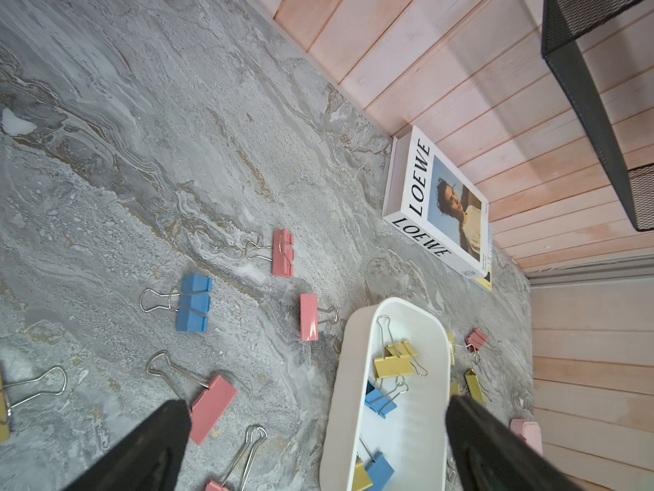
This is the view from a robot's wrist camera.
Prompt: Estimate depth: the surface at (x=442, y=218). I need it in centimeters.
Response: 49.1 cm

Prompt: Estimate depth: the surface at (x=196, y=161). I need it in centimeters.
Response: 29.5 cm

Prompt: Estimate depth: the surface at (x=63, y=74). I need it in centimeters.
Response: 24.0 cm

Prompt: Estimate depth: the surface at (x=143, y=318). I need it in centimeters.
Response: 23.9 cm

